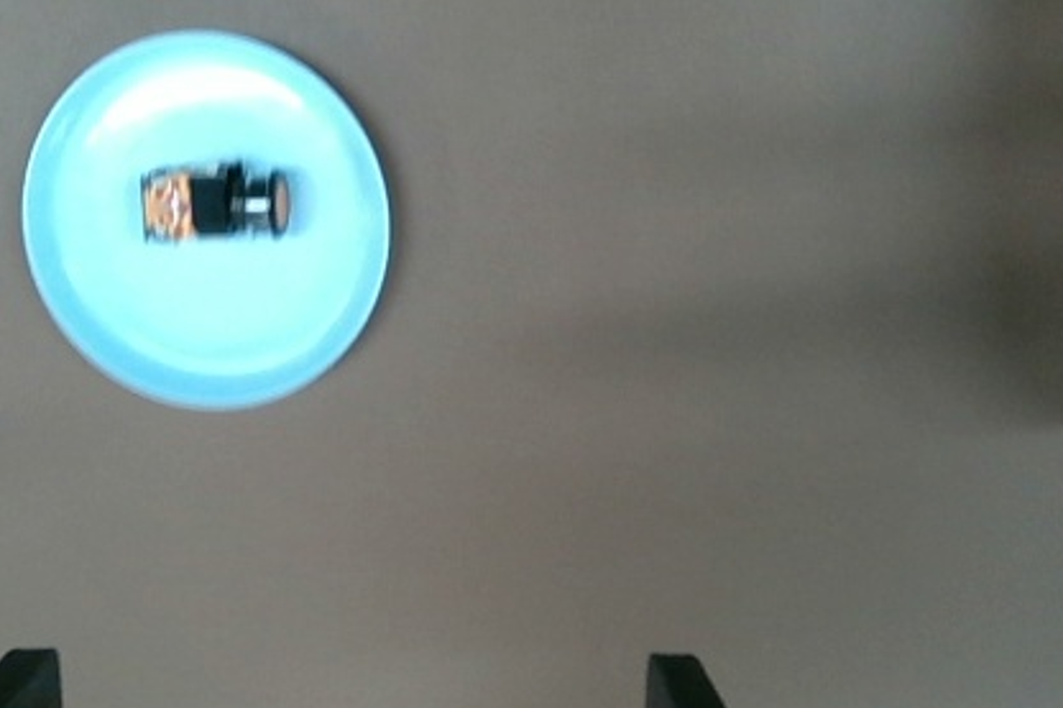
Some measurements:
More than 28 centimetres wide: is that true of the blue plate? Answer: no
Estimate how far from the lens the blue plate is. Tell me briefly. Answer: The distance from the camera to the blue plate is 51.5 centimetres.
